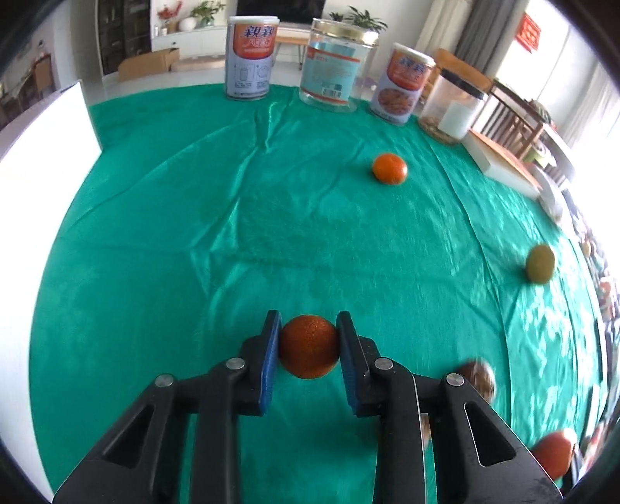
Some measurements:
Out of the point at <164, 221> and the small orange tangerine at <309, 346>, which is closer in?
small orange tangerine at <309, 346>
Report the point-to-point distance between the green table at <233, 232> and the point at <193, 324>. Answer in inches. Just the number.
2.6
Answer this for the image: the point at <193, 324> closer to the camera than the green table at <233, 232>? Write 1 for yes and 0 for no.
1
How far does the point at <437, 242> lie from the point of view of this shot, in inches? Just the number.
7.4
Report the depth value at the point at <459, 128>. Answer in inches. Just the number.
10.9
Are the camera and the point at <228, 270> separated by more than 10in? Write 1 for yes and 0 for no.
0
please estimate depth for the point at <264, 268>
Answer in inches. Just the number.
5.8
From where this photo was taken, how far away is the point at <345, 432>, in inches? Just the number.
4.2
